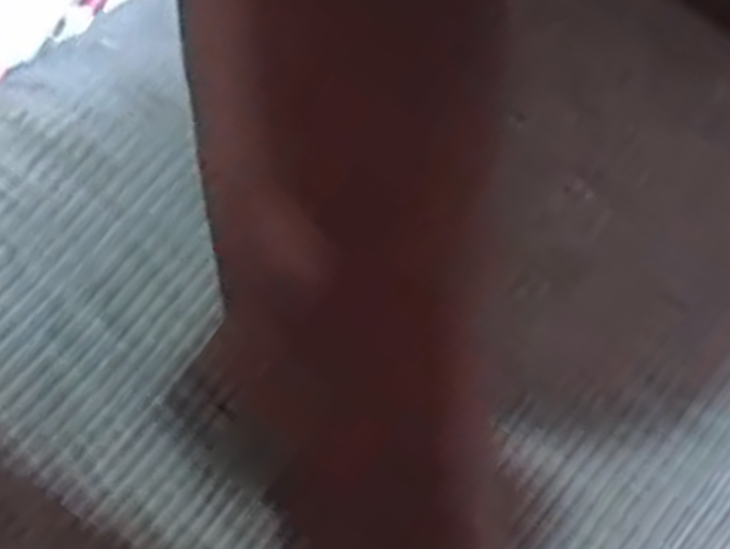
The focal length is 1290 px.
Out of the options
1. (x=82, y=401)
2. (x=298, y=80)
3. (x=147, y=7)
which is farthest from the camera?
(x=147, y=7)

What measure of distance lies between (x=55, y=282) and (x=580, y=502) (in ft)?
0.61

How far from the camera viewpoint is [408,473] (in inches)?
14.15

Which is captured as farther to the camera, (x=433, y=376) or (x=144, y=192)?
(x=144, y=192)

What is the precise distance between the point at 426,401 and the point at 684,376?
0.440 ft

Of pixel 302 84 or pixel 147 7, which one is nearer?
pixel 302 84

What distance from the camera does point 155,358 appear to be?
39.9cm

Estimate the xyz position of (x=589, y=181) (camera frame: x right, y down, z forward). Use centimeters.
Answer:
(8.2, -3.4, 48.4)

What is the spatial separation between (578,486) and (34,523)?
17.9cm

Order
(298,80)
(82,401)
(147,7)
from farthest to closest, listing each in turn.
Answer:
(147,7) > (82,401) > (298,80)

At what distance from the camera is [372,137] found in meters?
0.35

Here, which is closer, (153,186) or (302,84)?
(302,84)

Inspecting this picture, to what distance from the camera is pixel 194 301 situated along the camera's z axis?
406 mm

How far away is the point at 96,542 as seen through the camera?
0.38 metres

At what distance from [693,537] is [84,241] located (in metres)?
0.22

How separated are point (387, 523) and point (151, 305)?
10.4cm

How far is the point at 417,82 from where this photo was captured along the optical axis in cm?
35.0

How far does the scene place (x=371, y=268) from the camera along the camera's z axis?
1.153 feet

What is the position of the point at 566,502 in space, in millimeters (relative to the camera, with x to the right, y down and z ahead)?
(67, 76, 431)

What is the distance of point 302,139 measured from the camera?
0.34m

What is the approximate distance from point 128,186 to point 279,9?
0.11m

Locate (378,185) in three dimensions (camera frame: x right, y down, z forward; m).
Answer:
(0.003, -0.024, 0.350)

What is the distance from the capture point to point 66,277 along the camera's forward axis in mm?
393
